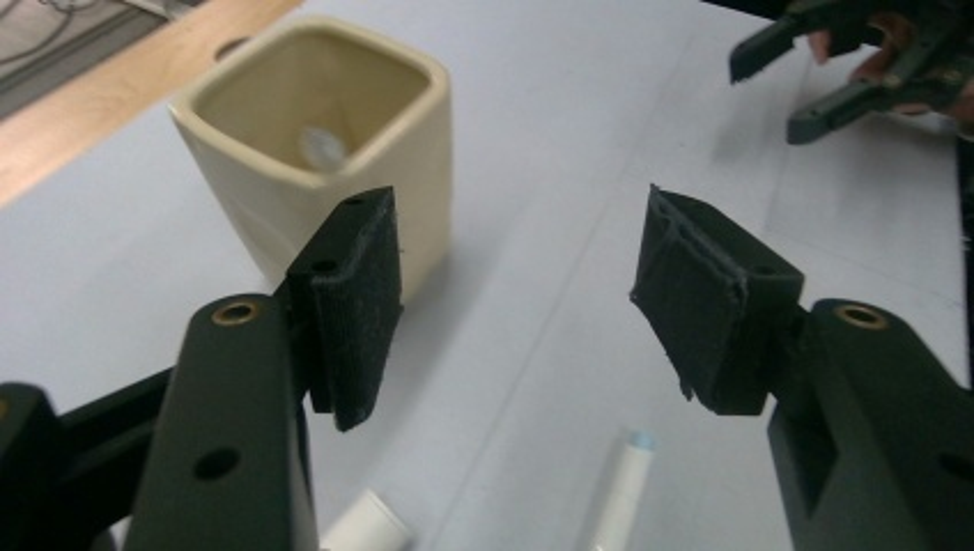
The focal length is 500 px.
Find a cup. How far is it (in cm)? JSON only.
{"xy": [414, 171], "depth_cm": 19.1}
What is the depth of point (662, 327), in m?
0.105
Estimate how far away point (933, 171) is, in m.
0.336
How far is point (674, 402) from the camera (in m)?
0.234
